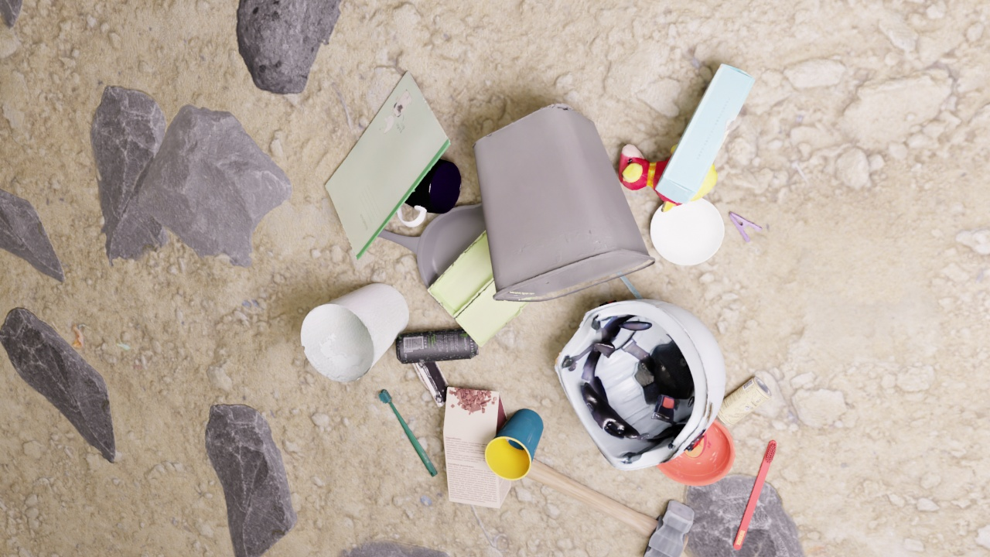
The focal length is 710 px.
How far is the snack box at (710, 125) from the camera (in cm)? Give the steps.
Endpoints: (740, 69), (670, 201)
True span ≈ 19.9 cm
Span in pixels = √((740 - 670)² + (201 - 69)²) = 149 px
Depth = focal length · true span / span in pixels = 710 · 19.9 / 149 = 94.8 cm
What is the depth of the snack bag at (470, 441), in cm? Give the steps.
Endpoints: (472, 388), (480, 506)
True span ≈ 20.7 cm
Span in pixels = √((480 - 472)² + (506 - 388)²) = 118 px
Depth = focal length · true span / span in pixels = 710 · 20.7 / 118 = 124.6 cm
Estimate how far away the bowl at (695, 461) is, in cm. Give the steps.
Endpoints: (669, 478), (729, 431)
True span ≈ 12.1 cm
Span in pixels = √((729 - 669)² + (478 - 431)²) = 76 px
Depth = focal length · true span / span in pixels = 710 · 12.1 / 76 = 113.0 cm
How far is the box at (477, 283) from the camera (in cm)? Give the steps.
Endpoints: (456, 258), (513, 319)
True span ≈ 13.3 cm
Span in pixels = √((513 - 456)² + (319 - 258)²) = 83 px
Depth = focal length · true span / span in pixels = 710 · 13.3 / 83 = 113.8 cm
